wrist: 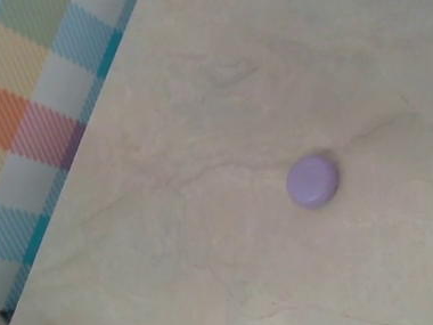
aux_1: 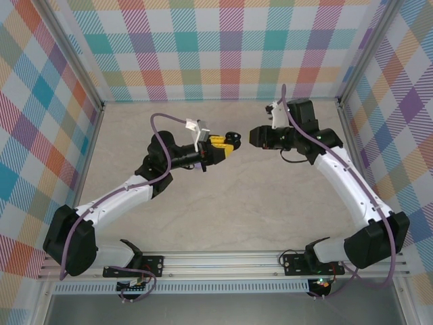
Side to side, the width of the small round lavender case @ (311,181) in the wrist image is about 48 mm.
